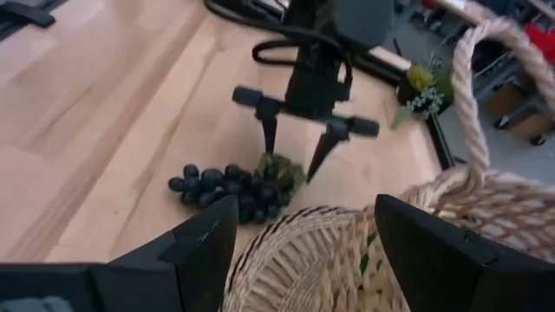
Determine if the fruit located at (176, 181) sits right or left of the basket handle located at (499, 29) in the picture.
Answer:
left
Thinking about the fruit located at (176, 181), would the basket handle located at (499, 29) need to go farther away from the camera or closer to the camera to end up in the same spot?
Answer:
farther
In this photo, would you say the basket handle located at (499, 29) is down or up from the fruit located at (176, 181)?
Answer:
up
